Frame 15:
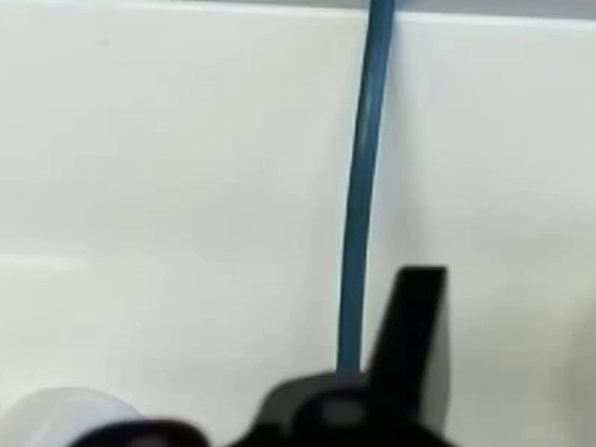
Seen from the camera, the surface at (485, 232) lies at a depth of 41.0 cm.
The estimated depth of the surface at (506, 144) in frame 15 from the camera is 39.3 cm.
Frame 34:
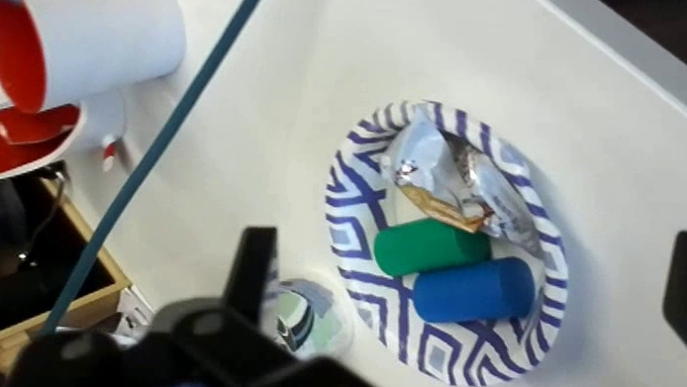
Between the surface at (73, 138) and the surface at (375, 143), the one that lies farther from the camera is the surface at (73, 138).
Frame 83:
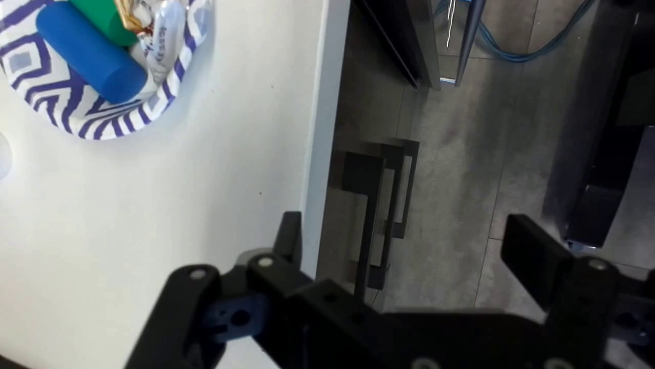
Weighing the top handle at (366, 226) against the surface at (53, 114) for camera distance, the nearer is the surface at (53, 114).
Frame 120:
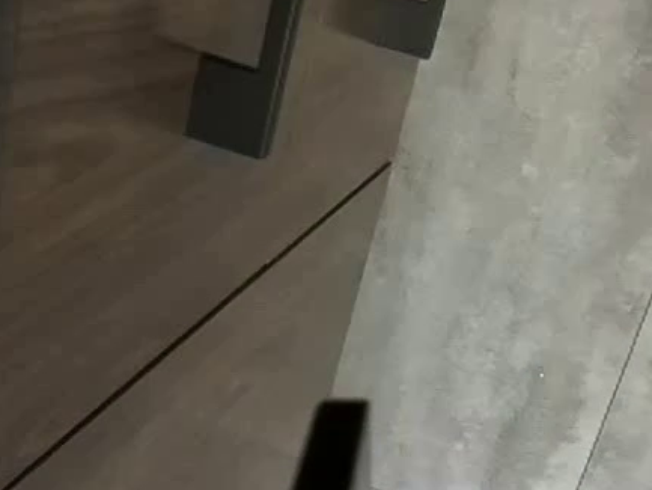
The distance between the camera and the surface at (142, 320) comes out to 49.6 cm.
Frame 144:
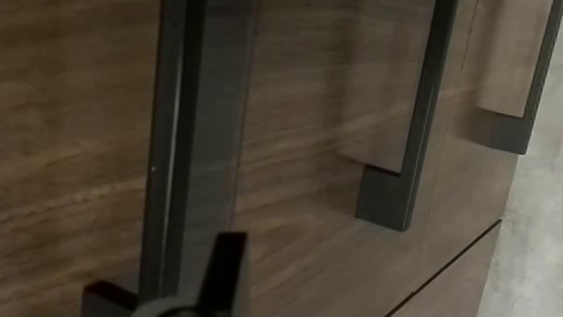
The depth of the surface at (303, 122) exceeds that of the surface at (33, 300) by 12.3 cm.
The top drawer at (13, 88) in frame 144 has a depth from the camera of 18.6 cm.
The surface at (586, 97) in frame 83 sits 91.8 cm from the camera.
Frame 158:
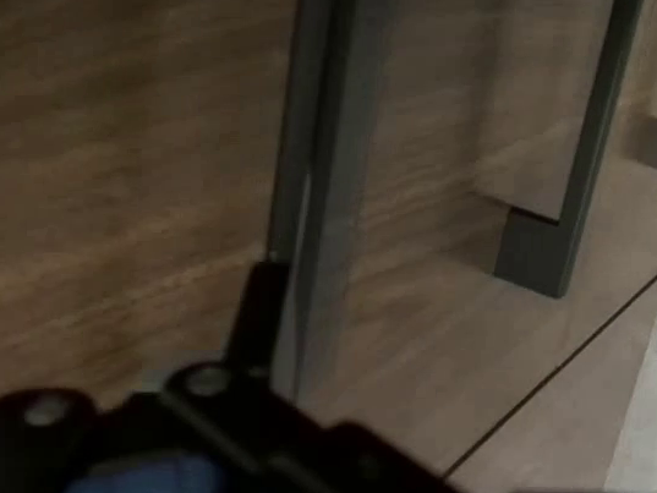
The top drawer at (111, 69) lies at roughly 18.3 cm from the camera.
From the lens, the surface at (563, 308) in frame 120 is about 101.4 cm away.
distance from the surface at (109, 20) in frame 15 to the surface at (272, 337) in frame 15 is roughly 13.7 cm
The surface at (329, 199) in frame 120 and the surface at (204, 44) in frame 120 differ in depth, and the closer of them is the surface at (204, 44) in frame 120.
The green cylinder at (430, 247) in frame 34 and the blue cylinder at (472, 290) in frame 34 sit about 3.1 cm from each other.
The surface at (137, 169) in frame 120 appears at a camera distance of 43.7 cm.
